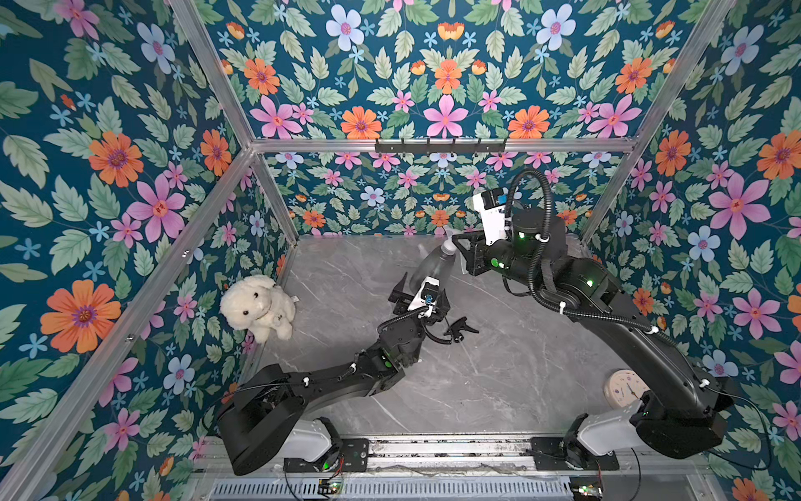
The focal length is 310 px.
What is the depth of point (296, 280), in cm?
110.6
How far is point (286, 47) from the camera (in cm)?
75.8
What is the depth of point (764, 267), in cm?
61.8
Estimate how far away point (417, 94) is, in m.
0.847
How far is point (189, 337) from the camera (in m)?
0.744
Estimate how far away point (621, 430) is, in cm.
52.8
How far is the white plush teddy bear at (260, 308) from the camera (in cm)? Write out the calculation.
Endpoints: (227, 286), (292, 329)
Actual size ~ 22.4 cm
Size in pixels = sqrt((292 - 227)**2 + (329 - 286)**2) = 78 px
Distance from the camera = focal length * actual size / size in pixels = 310 * 22.4 / 78 = 89.0 cm
